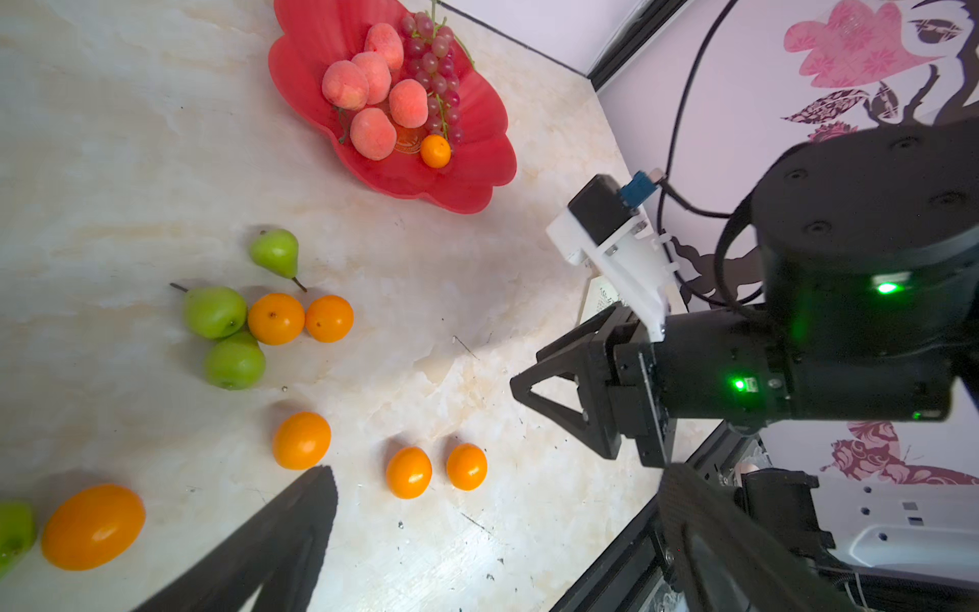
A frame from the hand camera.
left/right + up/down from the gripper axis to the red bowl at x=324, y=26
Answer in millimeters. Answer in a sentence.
It's 159 mm left and 153 mm up in the gripper's frame.
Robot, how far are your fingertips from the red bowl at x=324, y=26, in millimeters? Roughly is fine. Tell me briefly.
Approximately 405 mm.
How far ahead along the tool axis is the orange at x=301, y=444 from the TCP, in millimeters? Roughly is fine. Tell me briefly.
Around 87 mm forward.
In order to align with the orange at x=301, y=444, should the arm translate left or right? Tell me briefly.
left
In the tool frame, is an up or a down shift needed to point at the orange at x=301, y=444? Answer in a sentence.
In the gripper's frame, pointing straight at the orange at x=301, y=444 requires the gripper to move down.
